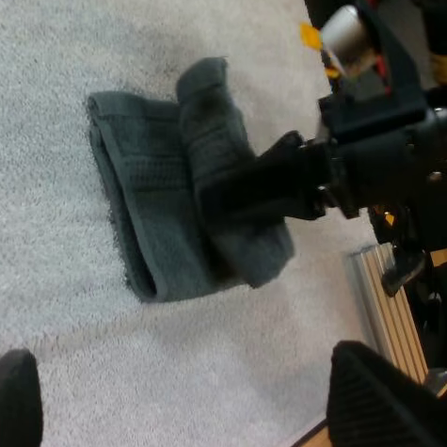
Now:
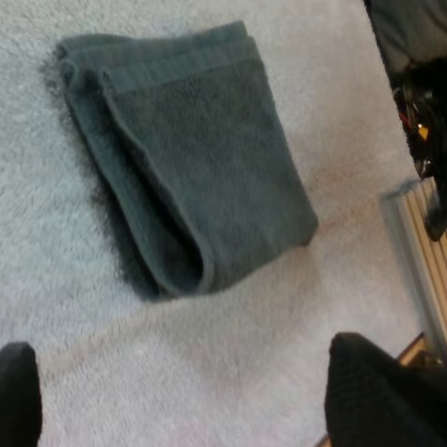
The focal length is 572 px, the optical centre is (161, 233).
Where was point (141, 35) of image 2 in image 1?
[149, 98]
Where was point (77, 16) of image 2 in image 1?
[102, 79]
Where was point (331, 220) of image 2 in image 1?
[297, 266]
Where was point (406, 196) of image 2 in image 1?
[365, 255]
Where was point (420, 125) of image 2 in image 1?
[387, 212]
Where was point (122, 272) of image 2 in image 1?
[126, 278]
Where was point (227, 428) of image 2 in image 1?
[204, 423]
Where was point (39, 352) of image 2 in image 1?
[57, 329]
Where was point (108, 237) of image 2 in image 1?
[116, 249]
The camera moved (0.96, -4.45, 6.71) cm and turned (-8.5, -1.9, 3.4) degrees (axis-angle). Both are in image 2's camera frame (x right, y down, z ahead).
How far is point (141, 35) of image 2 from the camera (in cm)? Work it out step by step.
Same point in image 1: (149, 98)
Lens distortion: small
With the camera's turn undone = (149, 98) rotated by (8.5, 1.9, -3.4) degrees = (157, 5)
Shift in y = 5 - 35 = -30 px
Pixels from centre = 5 - 233 = -228 px
Depth = (focal length * move down - pixels from centre * move ahead) / shift = (572 * (-4.45) - (-228) * 6.71) / (-30) = (-2545.4 - (-1529.88)) / (-30) = -1015.52 / (-30) = 33.9 cm
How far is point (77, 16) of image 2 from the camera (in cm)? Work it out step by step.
Same point in image 1: (102, 79)
Lens distortion: small
With the camera's turn undone = (102, 79) rotated by (8.5, 1.9, -3.4) degrees = (106, -12)
Shift in x = 106 - 77 = 29 px
Pixels from centre = 106 - 161 = -55 px
Depth = (focal length * move right - pixels from centre * move ahead) / shift = (572 * 0.96 - (-55) * 6.71) / 29 = (549.12 - (-369.05)) / 29 = 918.17 / 29 = 31.7 cm
